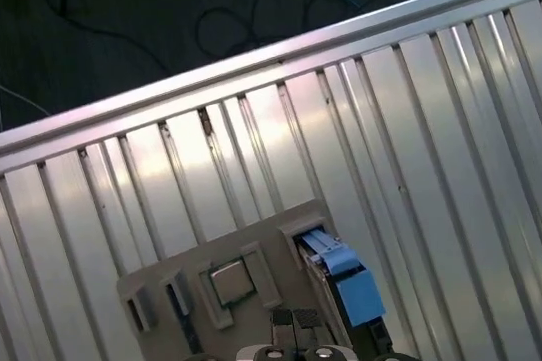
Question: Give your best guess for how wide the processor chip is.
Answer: 1.3 inches

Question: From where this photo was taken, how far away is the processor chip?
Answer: 14.0 inches

